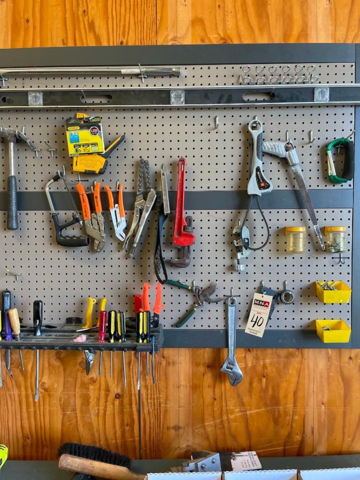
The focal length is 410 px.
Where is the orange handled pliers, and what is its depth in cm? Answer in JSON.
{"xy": [93, 218], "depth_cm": 136.6}
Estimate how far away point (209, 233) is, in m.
1.37
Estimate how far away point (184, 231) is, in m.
1.32
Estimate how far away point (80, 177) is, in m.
1.39
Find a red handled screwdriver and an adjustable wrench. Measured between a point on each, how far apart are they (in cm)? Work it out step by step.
Red handled screwdriver: pixel (102, 335), depth ≈ 128.9 cm
Adjustable wrench: pixel (181, 222), depth ≈ 132.6 cm
Difference across the image ≈ 43.7 cm
Depth difference = 132.6 − 128.9 = 3.7 cm
Total distance = √(difference across the image² + depth difference²) = √(43.7² + 3.7²) = 43.9 cm
